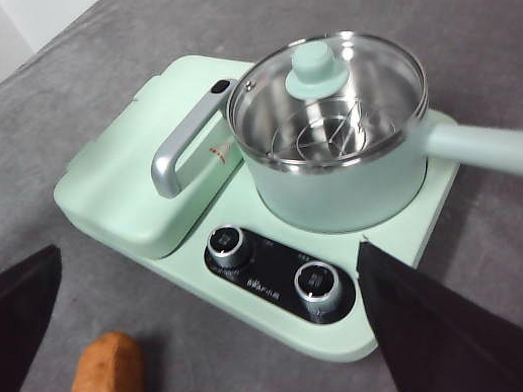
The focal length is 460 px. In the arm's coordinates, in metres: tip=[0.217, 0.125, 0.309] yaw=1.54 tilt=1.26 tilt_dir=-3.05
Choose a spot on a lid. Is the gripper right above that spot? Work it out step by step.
Lid: at (289, 120)
Where the gripper would land: below the image
Offset right in the image ≈ 0.017 m
Offset up in the image ≈ 0.250 m
Image right, in the arm's axes = (cos(yaw), sin(yaw)) = (cos(1.54), sin(1.54)) = (0.031, 1.000)
Image up, in the arm's axes = (-sin(yaw), cos(yaw)) = (-1.000, 0.031)
Move = offset right × image right + offset up × image up = 0.017 × (0.031, 1.000) + 0.250 × (-1.000, 0.031) = (-0.249, 0.025) m
Target = tip + move = (0.217, 0.125) + (-0.249, 0.025) = (-0.032, 0.150) m
Length of the move = √((-0.249)² + 0.025²) = 0.250 m
Lined up (within 0.02 m)? 0.250 ≥ 0.02, so no
